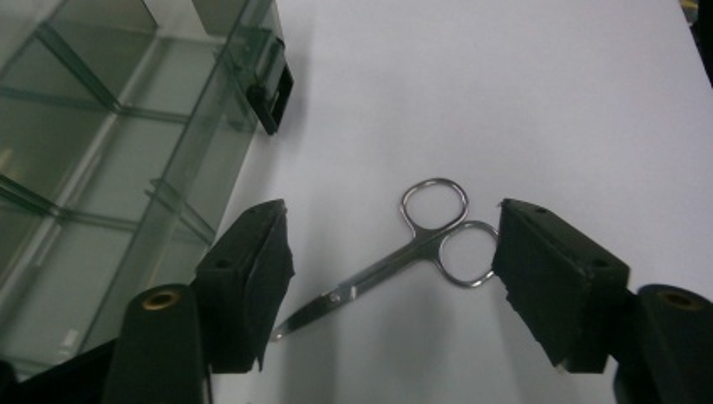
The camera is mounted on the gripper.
(1) Tell me the distance from the viewpoint to the scissors @ <396, 253>.
Solution: Roughly 129 mm.
(2) Which one is farther, camera-wise: point <623, 118> or point <150, 226>?
Solution: Point <623, 118>.
(3) distance camera point <274, 182>
Solution: Roughly 142 mm.
